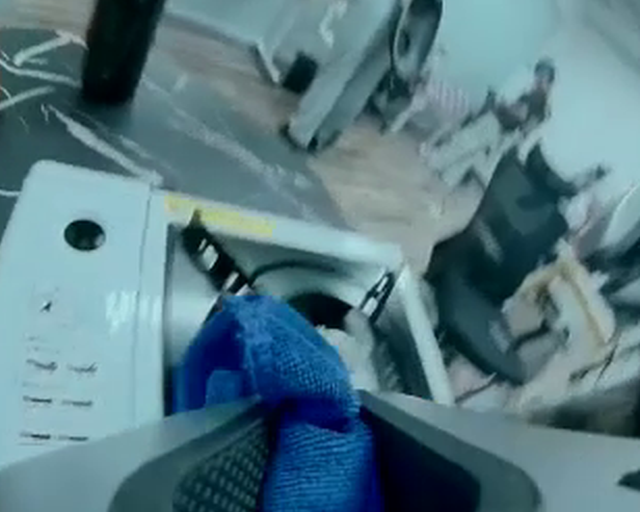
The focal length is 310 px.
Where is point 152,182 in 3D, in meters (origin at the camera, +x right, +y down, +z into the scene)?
(-0.170, -0.074, 0.288)

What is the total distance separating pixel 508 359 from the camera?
46.98 inches

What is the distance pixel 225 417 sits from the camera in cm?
8.7

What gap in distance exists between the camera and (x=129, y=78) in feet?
0.95

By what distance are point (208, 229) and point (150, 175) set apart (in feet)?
0.47

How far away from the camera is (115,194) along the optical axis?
0.562 ft

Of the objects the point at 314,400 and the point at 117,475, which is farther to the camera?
the point at 314,400

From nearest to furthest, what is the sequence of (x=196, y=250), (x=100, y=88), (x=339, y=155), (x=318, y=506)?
(x=318, y=506) < (x=196, y=250) < (x=100, y=88) < (x=339, y=155)

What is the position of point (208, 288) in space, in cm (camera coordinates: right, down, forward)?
(-7.0, 2.1, 19.2)

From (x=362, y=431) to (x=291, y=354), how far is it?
0.04 metres

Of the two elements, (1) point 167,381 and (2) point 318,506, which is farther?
(1) point 167,381

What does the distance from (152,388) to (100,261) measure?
7.3 centimetres

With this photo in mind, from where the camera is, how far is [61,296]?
128 mm

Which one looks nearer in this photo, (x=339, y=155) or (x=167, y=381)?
(x=167, y=381)

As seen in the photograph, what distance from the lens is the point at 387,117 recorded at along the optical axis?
292.5cm

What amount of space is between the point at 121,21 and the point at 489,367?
1.39 m

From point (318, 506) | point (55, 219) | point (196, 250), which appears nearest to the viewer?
point (318, 506)

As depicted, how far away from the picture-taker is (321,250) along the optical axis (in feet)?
0.85

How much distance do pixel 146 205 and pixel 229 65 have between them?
221.4cm

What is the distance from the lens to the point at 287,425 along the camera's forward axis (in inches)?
3.83

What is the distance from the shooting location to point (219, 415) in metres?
0.09

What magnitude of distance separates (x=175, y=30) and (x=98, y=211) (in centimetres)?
238.2

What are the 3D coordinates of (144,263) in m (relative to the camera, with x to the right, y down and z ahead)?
(-0.100, 0.005, 0.165)
